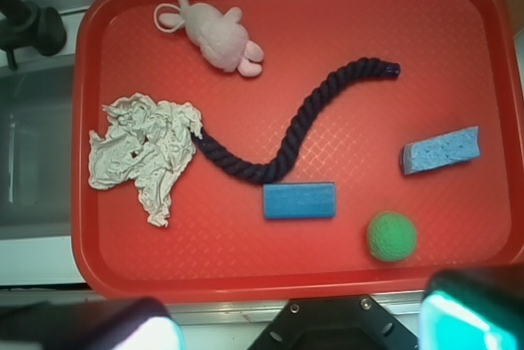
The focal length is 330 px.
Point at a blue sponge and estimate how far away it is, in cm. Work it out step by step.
Pixel: (441, 150)
Opposite edges: (401, 161), (478, 141)
Apparent size = √((478 − 401)² + (161 − 141)²) = 80 px
Real size ≈ 6.9 cm
Distance from the camera = focal length × real size / apparent size = 330 × 6.9 / 80 = 28.5 cm
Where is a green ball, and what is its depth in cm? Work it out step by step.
Pixel: (391, 237)
Opposite edges: (391, 212), (391, 262)
Apparent size = 262 − 212 = 50 px
Real size ≈ 4.0 cm
Distance from the camera = focal length × real size / apparent size = 330 × 4.0 / 50 = 26.4 cm
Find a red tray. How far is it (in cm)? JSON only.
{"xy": [302, 276], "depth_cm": 28.7}
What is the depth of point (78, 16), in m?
0.316
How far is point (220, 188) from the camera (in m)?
0.297
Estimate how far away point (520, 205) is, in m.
0.288
